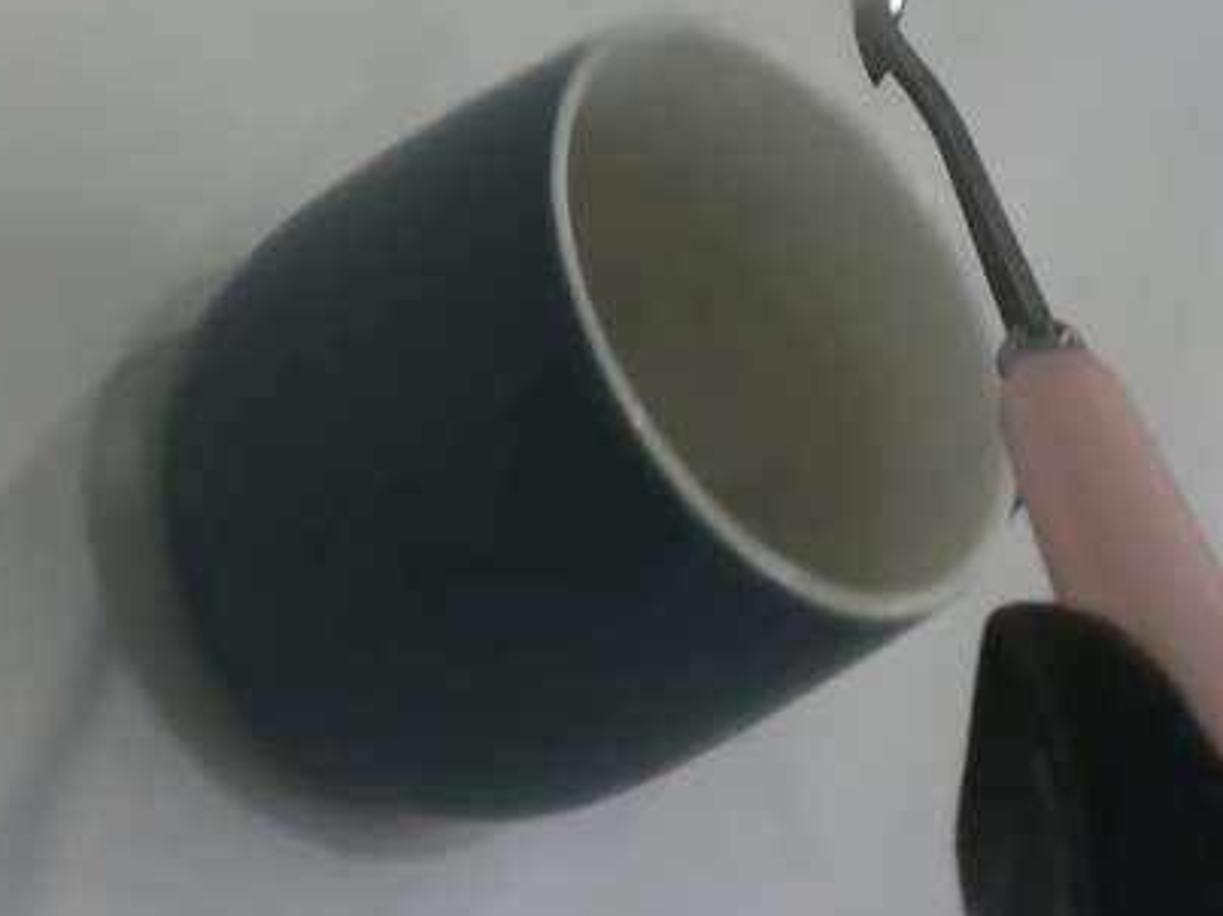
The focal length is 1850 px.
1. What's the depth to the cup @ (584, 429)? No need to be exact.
Roughly 20 centimetres
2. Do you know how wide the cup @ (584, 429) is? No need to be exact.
Roughly 11 centimetres
